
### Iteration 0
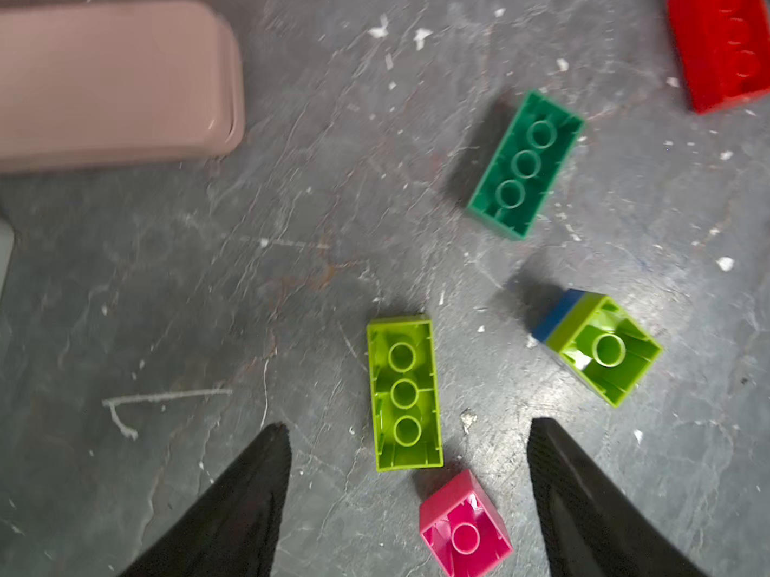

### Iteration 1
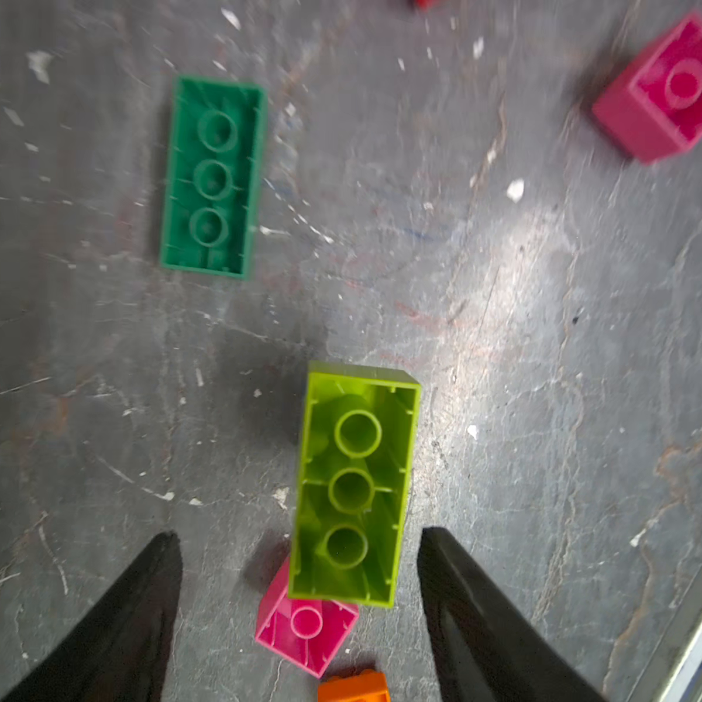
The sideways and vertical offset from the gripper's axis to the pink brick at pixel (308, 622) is 4 mm to the right and 82 mm down.
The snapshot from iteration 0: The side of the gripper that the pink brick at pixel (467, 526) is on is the right.
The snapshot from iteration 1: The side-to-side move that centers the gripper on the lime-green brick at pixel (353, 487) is 16 mm to the right.
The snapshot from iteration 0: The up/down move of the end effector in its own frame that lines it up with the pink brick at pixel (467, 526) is 100 mm down.
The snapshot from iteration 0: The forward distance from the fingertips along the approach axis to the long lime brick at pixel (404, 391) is 65 mm.
